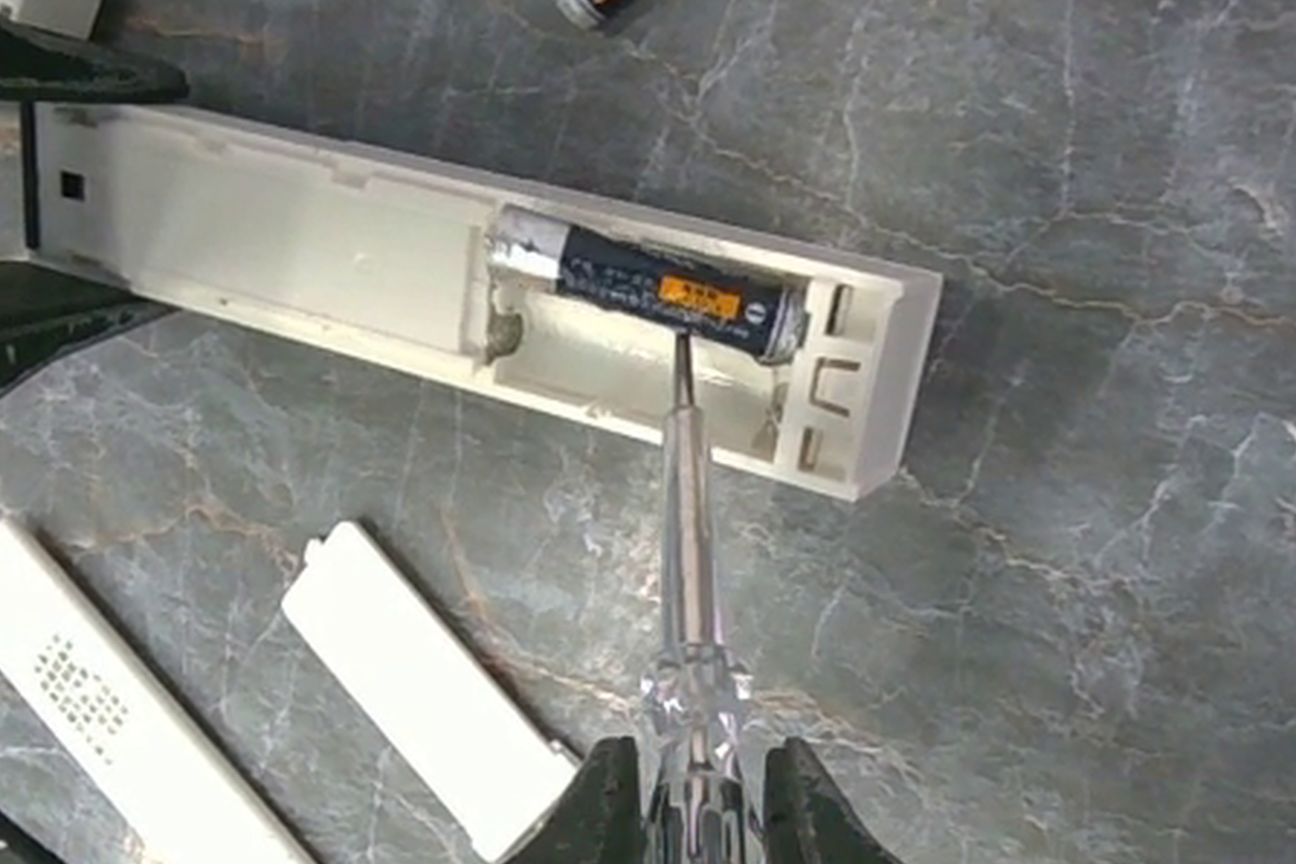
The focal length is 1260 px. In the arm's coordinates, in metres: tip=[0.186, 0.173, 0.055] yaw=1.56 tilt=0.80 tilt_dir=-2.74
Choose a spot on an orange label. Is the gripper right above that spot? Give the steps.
Orange label: pixel (688, 297)
Where the gripper would land: (831, 679)
Error right in the picture ≈ -0.012 m
Error up in the picture ≈ 0.056 m
Picture right, in the arm's axes = (cos(yaw), sin(yaw)) = (cos(1.56), sin(1.56)) = (0.011, 1.000)
Picture up, in the arm's axes = (-sin(yaw), cos(yaw)) = (-1.000, 0.011)
Move = error right · picture right + error up · picture up = -0.012 · (0.011, 1.000) + 0.056 · (-1.000, 0.011) = (-0.056, -0.011) m
Goal = tip + move = (0.186, 0.173) + (-0.056, -0.011) = (0.130, 0.162) m
Length of the move = √((-0.056)² + (-0.011)²) = 0.057 m
Lined up (within 0.02 m)? 0.057 ≥ 0.02, so no
